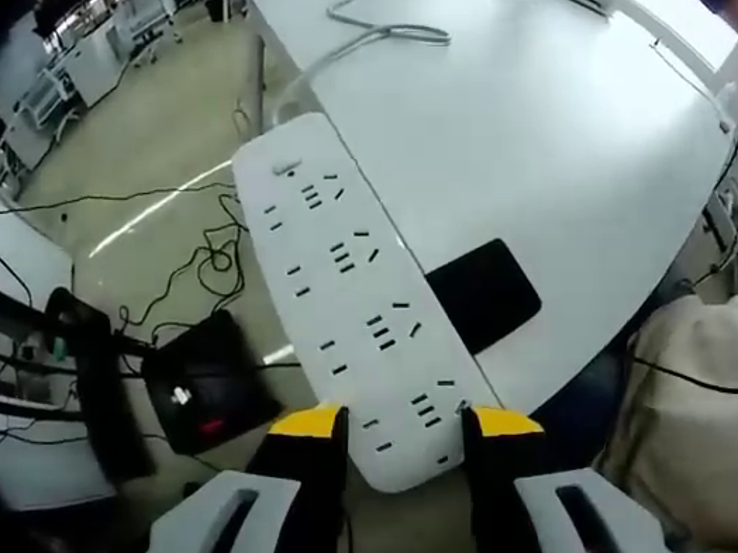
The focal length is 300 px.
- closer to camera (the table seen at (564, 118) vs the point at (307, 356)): point at (307, 356)
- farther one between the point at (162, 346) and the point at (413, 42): point at (162, 346)
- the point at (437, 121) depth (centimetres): 19.7
